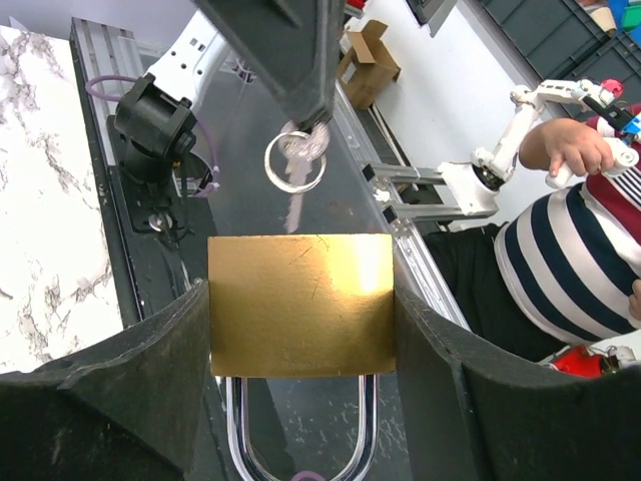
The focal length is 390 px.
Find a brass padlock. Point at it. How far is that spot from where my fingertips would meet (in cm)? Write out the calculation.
Where the fingertips would meet: at (306, 295), depth ~ 14.9 cm
Brass padlock: at (303, 303), depth ~ 13.4 cm
Forward = object depth - fingertip depth = 13.4 - 14.9 = -1.5 cm
Right of the fingertips ~ 0.0 cm
Down from the fingertips ~ 0.1 cm
Distance = sqrt(forward**2 + right**2 + down**2) = sqrt((-1.5)**2 + 0.0**2 + 0.1**2) = 1.5 cm
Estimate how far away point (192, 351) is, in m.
0.111
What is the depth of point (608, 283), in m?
0.764
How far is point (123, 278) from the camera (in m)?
0.472
